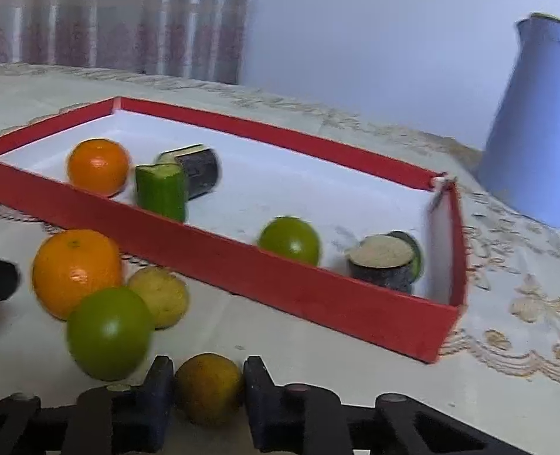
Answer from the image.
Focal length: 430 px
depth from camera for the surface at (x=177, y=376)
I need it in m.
0.132
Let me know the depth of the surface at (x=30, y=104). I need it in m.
0.474
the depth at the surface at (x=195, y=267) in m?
0.221
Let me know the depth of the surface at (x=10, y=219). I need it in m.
0.242
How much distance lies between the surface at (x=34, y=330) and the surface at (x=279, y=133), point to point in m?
0.268
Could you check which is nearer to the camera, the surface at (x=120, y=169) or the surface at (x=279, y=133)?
surface at (x=120, y=169)
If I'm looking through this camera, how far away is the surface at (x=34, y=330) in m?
0.169
